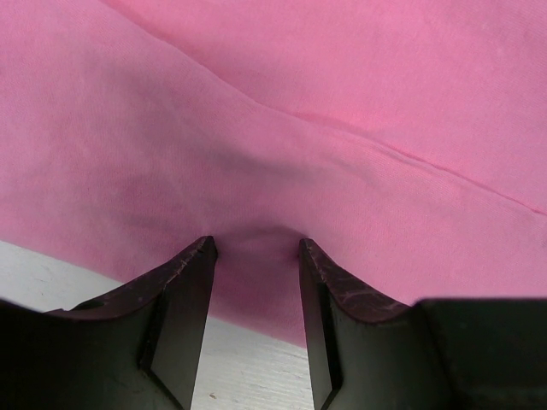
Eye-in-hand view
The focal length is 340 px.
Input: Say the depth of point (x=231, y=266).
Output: Looks like 6.1 inches.
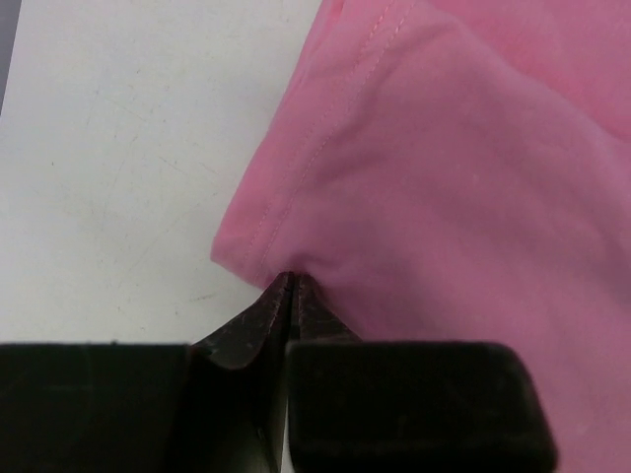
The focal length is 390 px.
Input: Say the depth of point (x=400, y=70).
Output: Looks like 5.0 inches.
